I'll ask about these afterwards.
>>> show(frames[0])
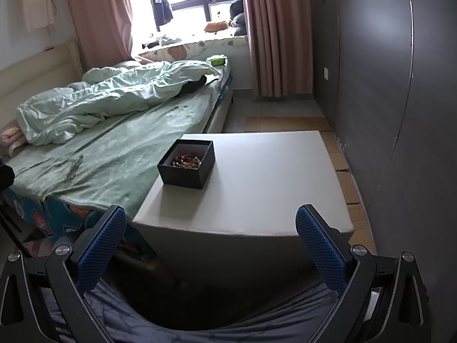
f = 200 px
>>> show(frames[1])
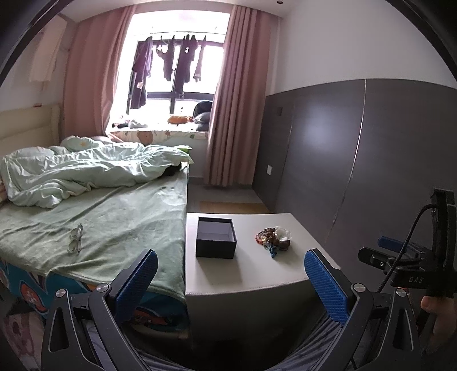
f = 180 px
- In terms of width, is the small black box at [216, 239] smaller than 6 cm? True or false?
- false
